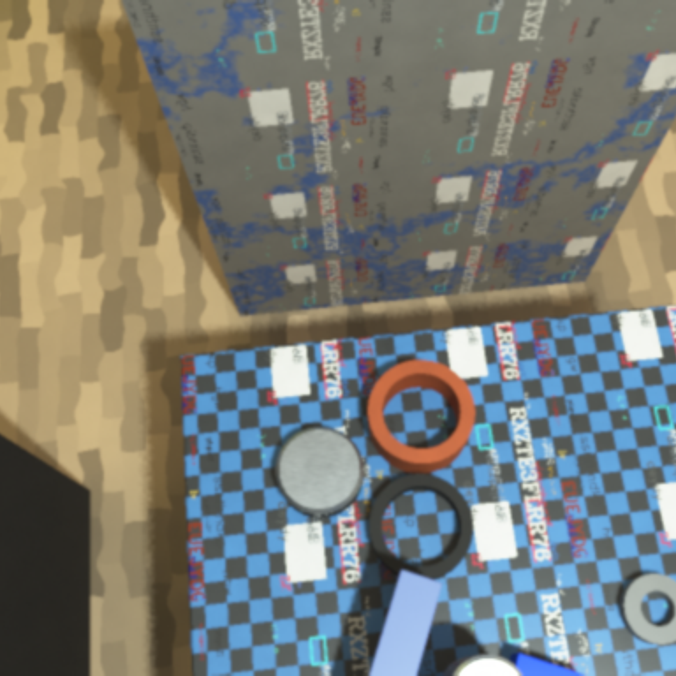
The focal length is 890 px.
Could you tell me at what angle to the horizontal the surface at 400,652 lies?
0 deg.

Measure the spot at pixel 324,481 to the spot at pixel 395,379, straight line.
4.7in.

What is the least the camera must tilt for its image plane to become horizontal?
20 deg.

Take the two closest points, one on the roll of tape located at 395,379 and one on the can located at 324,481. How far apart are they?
0.7in.

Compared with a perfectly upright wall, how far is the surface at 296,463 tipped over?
90 deg.

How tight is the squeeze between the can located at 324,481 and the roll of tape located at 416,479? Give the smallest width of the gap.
0.7in.

